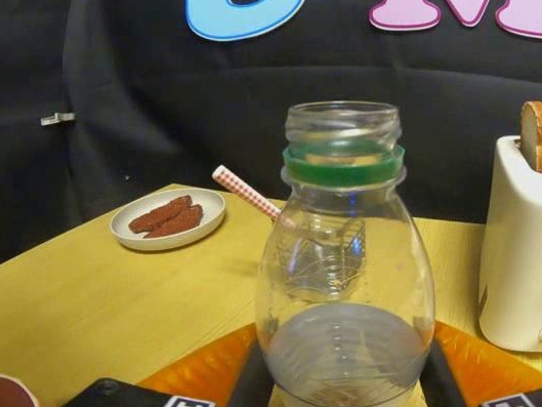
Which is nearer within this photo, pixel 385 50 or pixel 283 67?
pixel 385 50

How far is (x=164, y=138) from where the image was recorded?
0.784 metres

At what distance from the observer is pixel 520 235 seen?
0.165 m

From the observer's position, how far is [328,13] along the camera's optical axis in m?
0.468

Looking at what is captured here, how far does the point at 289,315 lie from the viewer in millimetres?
95

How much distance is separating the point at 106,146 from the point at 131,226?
49.8cm

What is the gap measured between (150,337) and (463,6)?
631 mm

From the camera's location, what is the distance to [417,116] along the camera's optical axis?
1.531 feet

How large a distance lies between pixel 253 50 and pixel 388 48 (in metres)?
0.248

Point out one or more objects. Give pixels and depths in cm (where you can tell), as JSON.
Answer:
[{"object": "wooden table", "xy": [96, 308], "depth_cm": 33.1}, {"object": "red-and-white checked straw", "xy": [244, 192], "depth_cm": 25.7}, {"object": "orange mat", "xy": [496, 366], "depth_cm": 8.2}, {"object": "clear plastic bottle", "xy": [344, 288]}, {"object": "dark red disc", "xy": [6, 404]}]

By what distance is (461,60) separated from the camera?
0.398 meters

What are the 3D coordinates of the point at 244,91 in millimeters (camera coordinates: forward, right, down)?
(603, -58, -238)

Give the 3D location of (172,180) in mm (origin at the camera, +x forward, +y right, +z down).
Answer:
(816, -249, -61)

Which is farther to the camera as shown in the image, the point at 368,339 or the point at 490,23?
the point at 490,23

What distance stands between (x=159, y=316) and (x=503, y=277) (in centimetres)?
31.6

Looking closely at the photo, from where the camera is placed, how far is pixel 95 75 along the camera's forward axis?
0.820m

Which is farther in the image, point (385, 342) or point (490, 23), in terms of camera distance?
point (490, 23)

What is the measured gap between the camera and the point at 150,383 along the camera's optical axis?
9.2 cm
